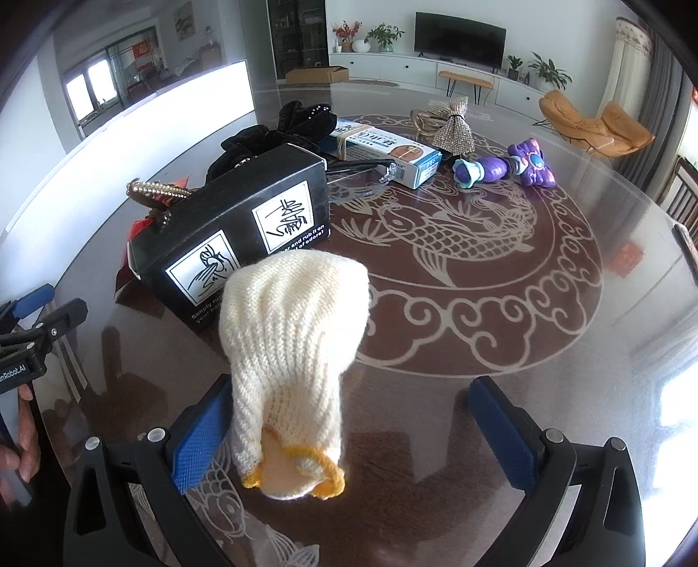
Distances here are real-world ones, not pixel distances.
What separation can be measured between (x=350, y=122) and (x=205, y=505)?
307mm

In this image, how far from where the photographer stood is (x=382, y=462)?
0.318 ft

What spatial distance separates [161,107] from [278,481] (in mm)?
387

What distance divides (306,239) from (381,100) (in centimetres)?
35.6

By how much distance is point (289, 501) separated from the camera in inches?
3.43

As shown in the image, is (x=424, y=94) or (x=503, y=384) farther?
(x=424, y=94)

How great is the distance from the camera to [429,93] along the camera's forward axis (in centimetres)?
39.0

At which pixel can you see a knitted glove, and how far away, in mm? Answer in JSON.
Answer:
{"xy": [292, 349], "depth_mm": 79}

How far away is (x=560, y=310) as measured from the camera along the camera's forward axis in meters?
0.132

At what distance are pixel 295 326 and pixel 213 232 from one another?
0.057m

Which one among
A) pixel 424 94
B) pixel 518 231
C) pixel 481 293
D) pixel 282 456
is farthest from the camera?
pixel 424 94

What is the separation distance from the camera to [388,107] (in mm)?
323

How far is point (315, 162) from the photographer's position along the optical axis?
11.5cm

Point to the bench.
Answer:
[465, 78]

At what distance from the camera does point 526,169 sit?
0.634 ft

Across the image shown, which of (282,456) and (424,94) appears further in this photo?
(424,94)

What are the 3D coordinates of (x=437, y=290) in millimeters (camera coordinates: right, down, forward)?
(46, -5, 143)

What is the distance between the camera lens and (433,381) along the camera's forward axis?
0.116 m

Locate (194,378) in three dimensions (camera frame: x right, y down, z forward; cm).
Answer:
(-8.2, 4.1, 11.7)
